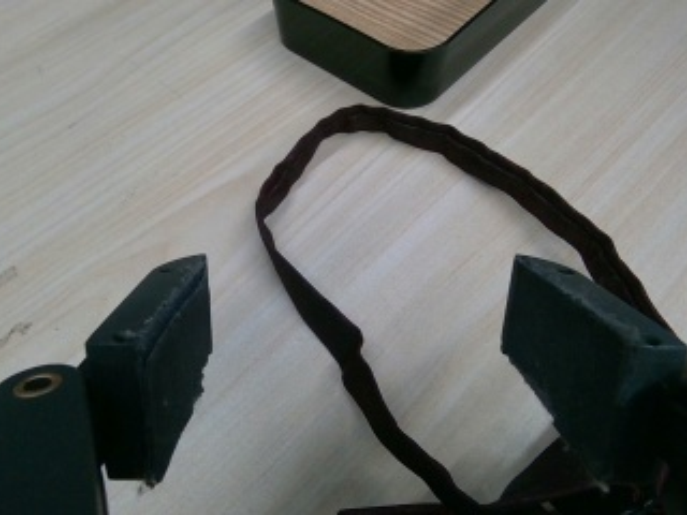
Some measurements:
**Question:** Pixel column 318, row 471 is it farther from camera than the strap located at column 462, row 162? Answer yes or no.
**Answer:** No.

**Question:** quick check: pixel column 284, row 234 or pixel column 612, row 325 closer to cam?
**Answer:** The closer one is pixel column 612, row 325.

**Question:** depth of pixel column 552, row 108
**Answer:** Estimated at 8 inches.

